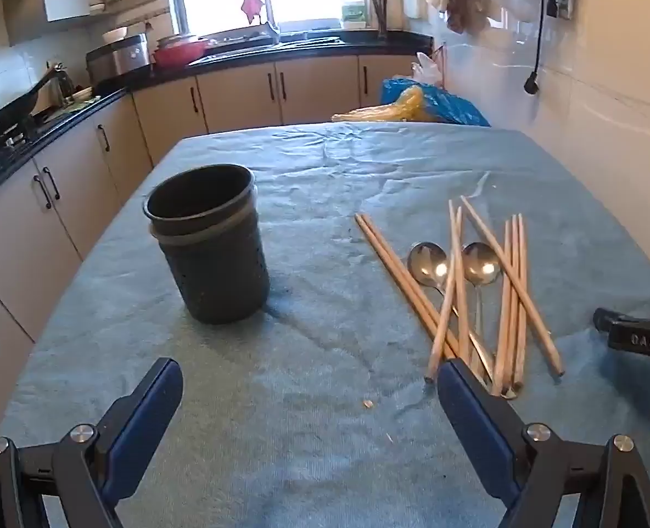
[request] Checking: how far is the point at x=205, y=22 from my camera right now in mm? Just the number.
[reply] 1620
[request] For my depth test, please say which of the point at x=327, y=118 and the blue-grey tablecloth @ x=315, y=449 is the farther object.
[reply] point at x=327, y=118
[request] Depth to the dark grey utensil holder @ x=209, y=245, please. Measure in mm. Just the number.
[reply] 205
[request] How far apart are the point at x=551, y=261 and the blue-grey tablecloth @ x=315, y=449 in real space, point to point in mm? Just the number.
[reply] 289
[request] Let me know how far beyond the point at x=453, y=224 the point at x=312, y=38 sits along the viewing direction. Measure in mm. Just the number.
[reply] 1233
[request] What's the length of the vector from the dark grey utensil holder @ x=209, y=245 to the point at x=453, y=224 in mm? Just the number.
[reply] 251
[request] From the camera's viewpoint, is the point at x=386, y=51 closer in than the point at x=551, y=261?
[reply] no
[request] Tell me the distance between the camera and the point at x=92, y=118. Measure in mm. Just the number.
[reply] 1025
